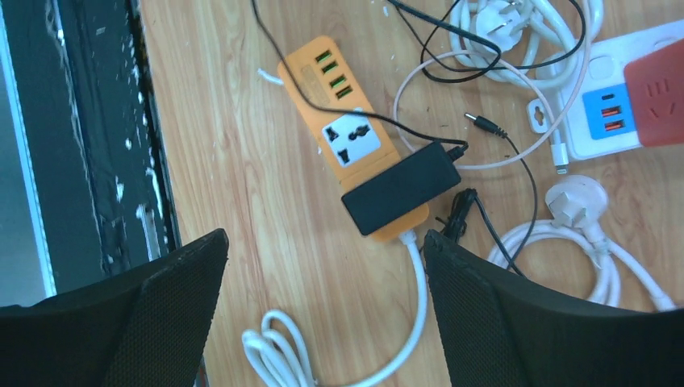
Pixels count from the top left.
* **distance from camera to the black adapter plug:** 21.1 cm
* **distance from camera to the orange socket strip:** 25.9 cm
* **est. length of the black adapter plug:** 7.1 cm
* **the black adapter plug grasp width:** 2.9 cm
